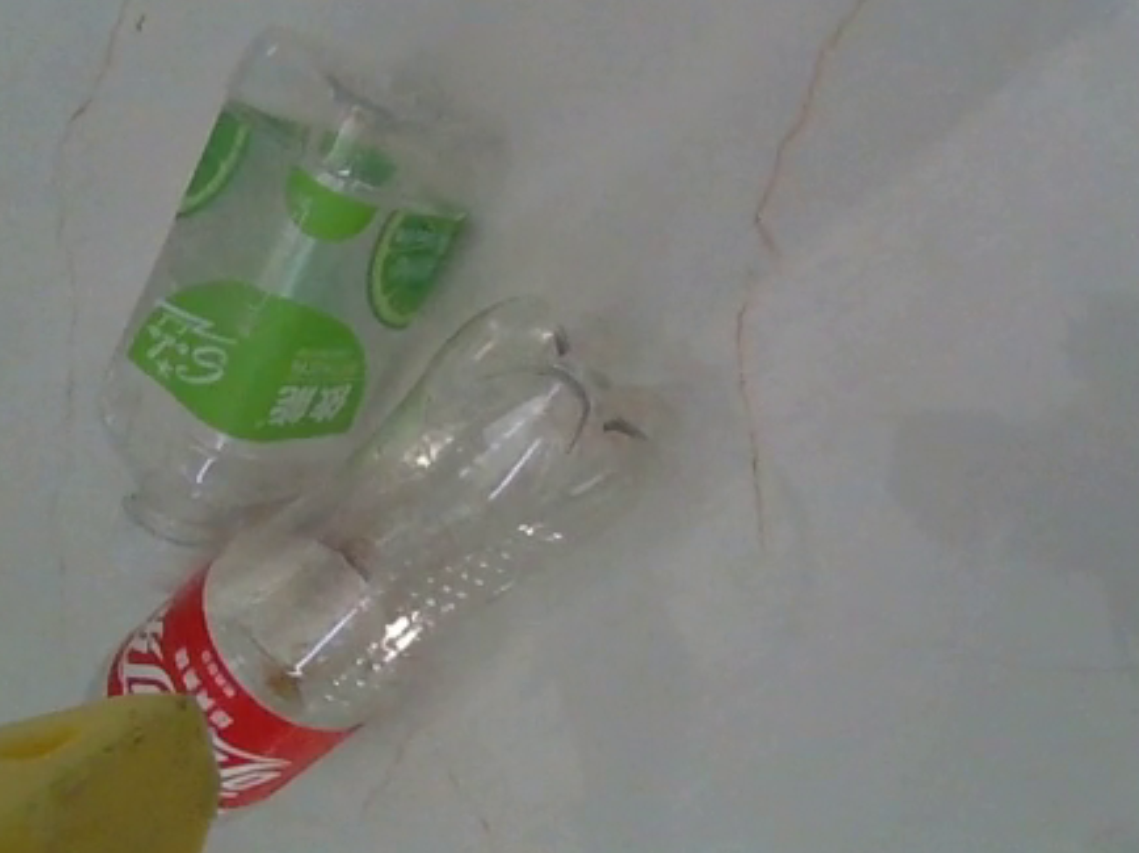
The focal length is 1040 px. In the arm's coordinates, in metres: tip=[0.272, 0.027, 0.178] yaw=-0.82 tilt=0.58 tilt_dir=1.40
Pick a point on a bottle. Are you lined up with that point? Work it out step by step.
Bottle: pixel (510, 452)
Spot straight below the gripper: (971, 515)
Gap right in the image ~ -0.097 m
Gap up in the image ~ 0.015 m
Image right, in the arm's axes = (cos(yaw), sin(yaw)) = (cos(-0.82), sin(-0.82)) = (0.682, -0.731)
Image up, in the arm's axes = (-sin(yaw), cos(yaw)) = (0.731, 0.682)
Move = gap right * image right + gap up * image up = -0.097 * (0.682, -0.731) + 0.015 * (0.731, 0.682) = (-0.055, 0.081) m
New position = tip + move = (0.272, 0.027) + (-0.055, 0.081) = (0.217, 0.108) m
Distance to move = sqrt((-0.055)**2 + 0.081**2) = 0.098 m
Lined up (within 0.02 m)? 0.098 >= 0.02, so no
